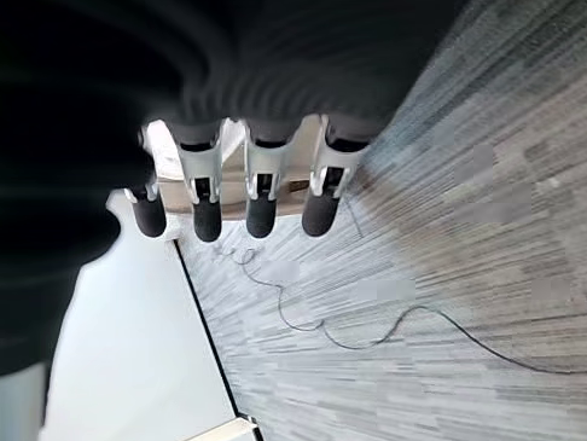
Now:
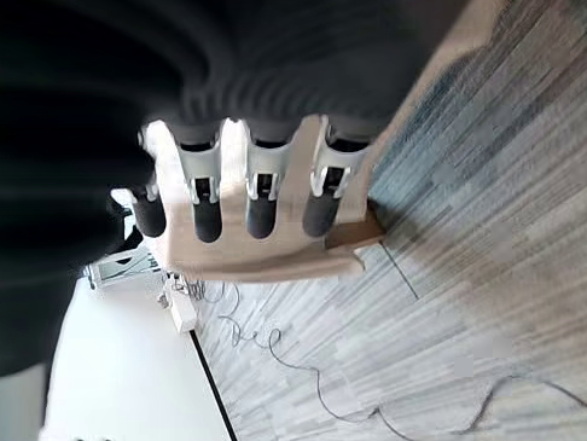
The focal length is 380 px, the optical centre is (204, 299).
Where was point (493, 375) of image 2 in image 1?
[405, 302]
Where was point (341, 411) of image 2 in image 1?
[296, 322]
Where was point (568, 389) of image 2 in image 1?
[451, 317]
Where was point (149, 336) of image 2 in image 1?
[135, 243]
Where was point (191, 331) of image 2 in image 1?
[175, 240]
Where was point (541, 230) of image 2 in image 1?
[453, 196]
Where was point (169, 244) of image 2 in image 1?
hidden
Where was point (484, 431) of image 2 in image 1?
[393, 343]
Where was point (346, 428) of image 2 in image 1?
[298, 335]
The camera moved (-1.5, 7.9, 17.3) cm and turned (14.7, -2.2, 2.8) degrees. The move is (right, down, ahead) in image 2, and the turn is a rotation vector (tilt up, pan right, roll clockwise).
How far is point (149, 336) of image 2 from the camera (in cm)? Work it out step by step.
Match in image 1: (135, 243)
Lens distortion: small
Corrected for the turn = (135, 243) rotated by (-14.7, 2.2, -2.8) degrees = (150, 344)
Shift in y = 344 - 336 = 8 px, too small to triangulate
Depth by eye ≈ 263.8 cm
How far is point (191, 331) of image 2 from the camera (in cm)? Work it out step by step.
Match in image 1: (175, 240)
Lens distortion: small
Corrected for the turn = (175, 240) rotated by (-14.7, 2.2, -2.8) degrees = (189, 339)
Shift in y = 339 - 331 = 8 px, too small to triangulate
Depth by eye ≈ 269.3 cm
